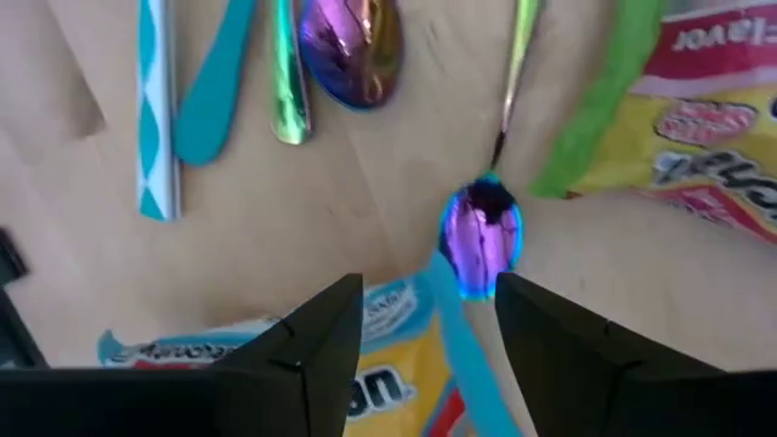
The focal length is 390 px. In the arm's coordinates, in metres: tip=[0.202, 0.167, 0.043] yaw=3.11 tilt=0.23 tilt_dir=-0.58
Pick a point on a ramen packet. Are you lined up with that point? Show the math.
Ramen packet: at (668, 135)
Where the gripper would land: (431, 275)
Error right in the picture ≈ 0.058 m
Error up in the picture ≈ 0.042 m
Picture right, in the arm's axes = (cos(yaw), sin(yaw)) = (cos(3.11), sin(3.11)) = (-1.000, 0.032)
Picture up, in the arm's axes = (-sin(yaw), cos(yaw)) = (-0.032, -1.000)
Move = error right * picture right + error up * picture up = 0.058 * (-1.000, 0.032) + 0.042 * (-0.032, -1.000) = (-0.059, -0.040) m
Goal = tip + move = (0.202, 0.167) + (-0.059, -0.040) = (0.143, 0.127) m
Distance to move = sqrt((-0.059)^2 + (-0.040)^2) = 0.071 m
Lined up (within 0.02 m)? 0.071 >= 0.02, so no
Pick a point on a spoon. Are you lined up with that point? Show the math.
Spoon: at (349, 28)
Where the gripper would land: (431, 275)
Error right in the picture ≈ -0.027 m
Error up in the picture ≈ 0.071 m
Picture right, in the arm's axes = (cos(yaw), sin(yaw)) = (cos(3.11), sin(3.11)) = (-1.000, 0.032)
Picture up, in the arm's axes = (-sin(yaw), cos(yaw)) = (-0.032, -1.000)
Move = error right * picture right + error up * picture up = -0.027 * (-1.000, 0.032) + 0.071 * (-0.032, -1.000) = (0.025, -0.072) m
Goal = tip + move = (0.202, 0.167) + (0.025, -0.072) = (0.227, 0.095) m
Distance to move = sqrt(0.025^2 + (-0.072)^2) = 0.076 m
Lined up (within 0.02 m)? 0.076 >= 0.02, so no
